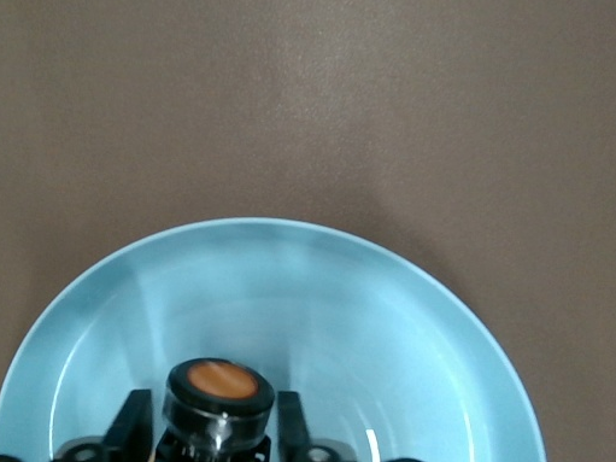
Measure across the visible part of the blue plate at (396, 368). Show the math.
Real span ~ 16.1 cm
Edges: (33, 326), (527, 397)
Apparent span = sqrt((527 - 33)**2 + (397 - 326)**2) = 499 px
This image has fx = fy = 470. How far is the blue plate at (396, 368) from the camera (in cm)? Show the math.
Depth = focal length * real span / apparent span = 470 * 16.1 / 499 = 15.2 cm
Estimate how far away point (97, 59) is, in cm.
16.3
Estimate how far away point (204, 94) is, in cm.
16.1
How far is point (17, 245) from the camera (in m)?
0.173
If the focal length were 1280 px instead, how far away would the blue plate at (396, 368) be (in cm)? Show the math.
Depth = focal length * real span / apparent span = 1280 * 16.1 / 499 = 41.3 cm
